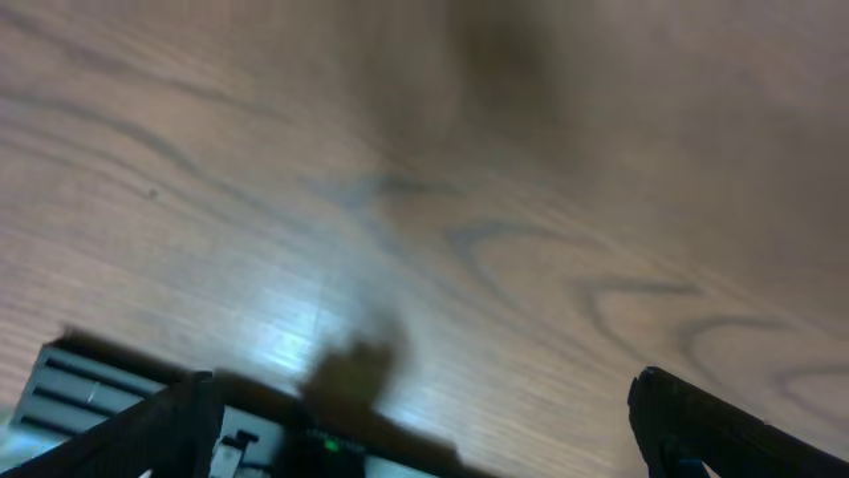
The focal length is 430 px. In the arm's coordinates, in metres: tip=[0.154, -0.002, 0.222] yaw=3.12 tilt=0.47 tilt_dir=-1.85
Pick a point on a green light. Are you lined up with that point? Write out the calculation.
Green light: pixel (330, 445)
Going straight down, the gripper lands at: (385, 284)
Offset right in the picture ~ -0.038 m
Offset up in the picture ~ -0.109 m
Picture right, in the arm's axes = (cos(yaw), sin(yaw)) = (cos(3.12), sin(3.12)) = (-1.000, 0.022)
Picture up, in the arm's axes = (-sin(yaw), cos(yaw)) = (-0.022, -1.000)
Move = offset right * picture right + offset up * picture up = -0.038 * (-1.000, 0.022) + (-0.109) * (-0.022, -1.000) = (0.040, 0.108) m
New position = tip + move = (0.154, -0.002) + (0.040, 0.108) = (0.194, 0.106) m
Length of the move = sqrt(0.040**2 + 0.108**2) = 0.115 m
Lined up (within 0.02 m)? 0.115 >= 0.02, so no
